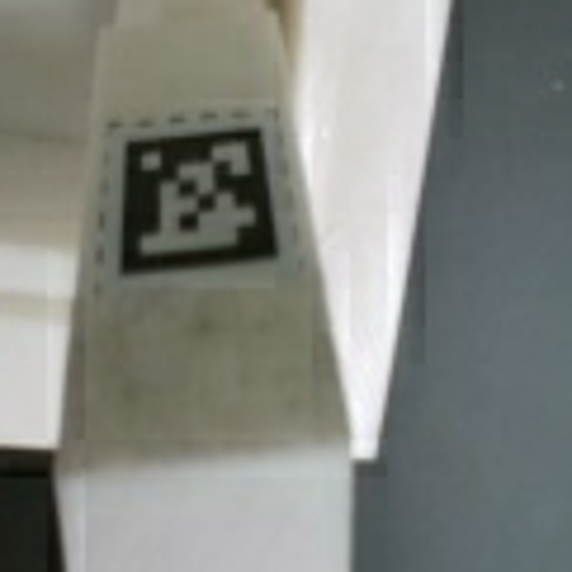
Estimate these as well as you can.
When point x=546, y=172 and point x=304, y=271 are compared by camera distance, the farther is point x=546, y=172.
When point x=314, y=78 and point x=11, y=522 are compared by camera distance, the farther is point x=11, y=522.
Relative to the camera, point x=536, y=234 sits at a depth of 0.196 meters.
